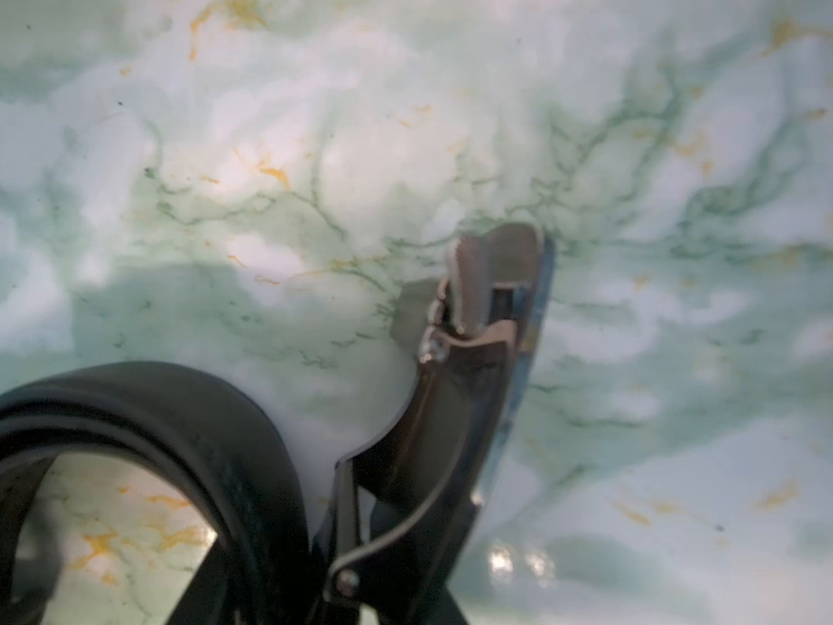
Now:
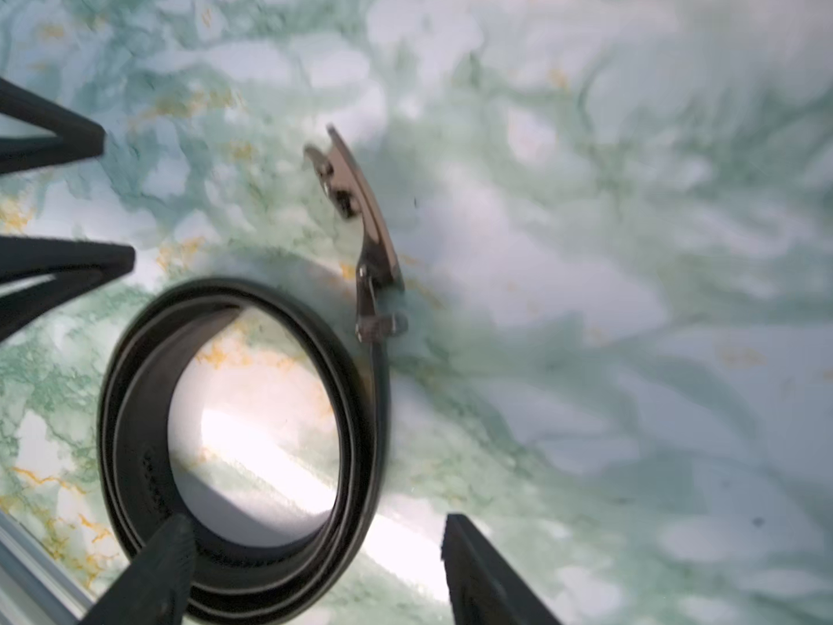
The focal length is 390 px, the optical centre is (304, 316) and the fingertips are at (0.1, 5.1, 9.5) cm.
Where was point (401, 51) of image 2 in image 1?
[51, 191]
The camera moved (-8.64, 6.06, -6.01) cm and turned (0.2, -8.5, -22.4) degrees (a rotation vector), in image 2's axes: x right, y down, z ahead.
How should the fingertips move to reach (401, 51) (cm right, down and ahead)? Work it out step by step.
Same point in image 1: (51, 191)
Lens distortion: small
Corrected for the turn = (51, 191) rotated by (-0.2, 8.5, 22.4) degrees = (185, 131)
Shift in x = 185 - 401 = -216 px
Pixels from centre = 185 - 304 = -119 px
Depth = (focal length × move right - pixels from centre × move ahead) / shift = (390 × (-8.64) - (-119) × (-6.01)) / (-216) = (-3369.6 - 715.19) / (-216) = -4084.79 / (-216) = 18.9 cm
Right of the camera ≈ 4.7 cm
Down from the camera ≈ -12.0 cm
From the fingertips = (right, down, depth) - fingertips = (4.7, -12.0, 18.9) - (0.1, 5.1, 9.5) = (4.6, -17.1, 9.4) cm
Between the fingers? no
